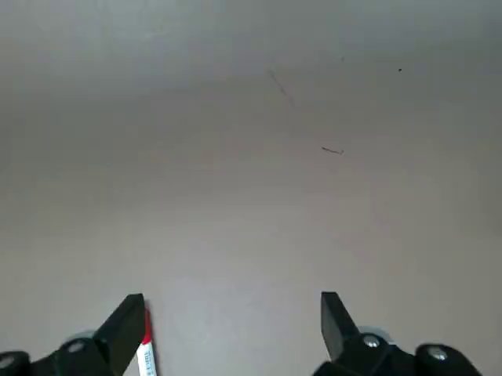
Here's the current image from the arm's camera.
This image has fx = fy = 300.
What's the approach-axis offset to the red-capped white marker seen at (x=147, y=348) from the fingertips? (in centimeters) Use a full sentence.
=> To be level with the red-capped white marker seen at (x=147, y=348), the gripper must still advance 12.2 centimeters.
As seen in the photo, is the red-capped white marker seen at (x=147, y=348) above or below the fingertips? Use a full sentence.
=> In the photo, the red-capped white marker seen at (x=147, y=348) is below the fingertips.
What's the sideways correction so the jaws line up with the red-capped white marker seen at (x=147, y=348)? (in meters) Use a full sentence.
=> The left/right gap between the gripper fingers and the red-capped white marker seen at (x=147, y=348) measures 0.093 meters to the left.
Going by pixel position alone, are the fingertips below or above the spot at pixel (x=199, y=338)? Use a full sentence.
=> In the 2D image, the fingertips are above the spot at pixel (x=199, y=338).
